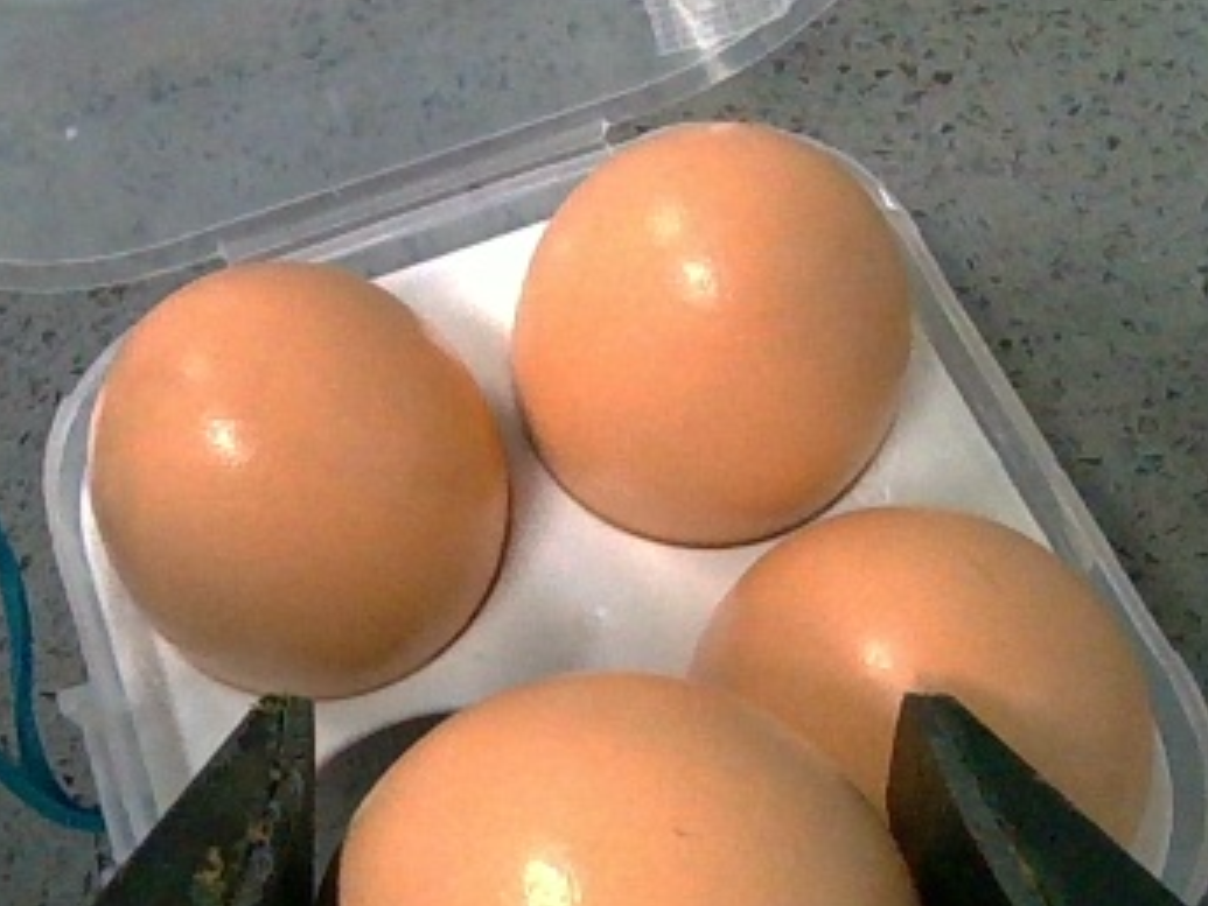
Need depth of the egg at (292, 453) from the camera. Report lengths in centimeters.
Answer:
12.7 centimeters
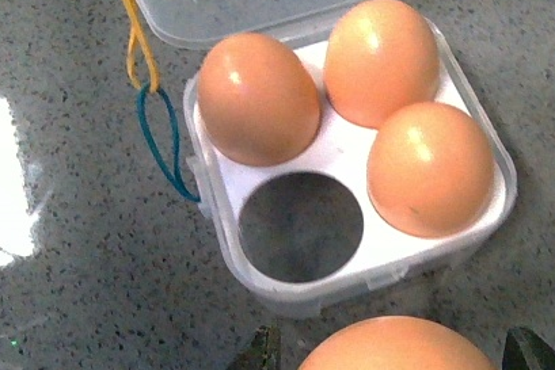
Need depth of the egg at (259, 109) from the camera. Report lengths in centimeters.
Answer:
17.6 centimeters
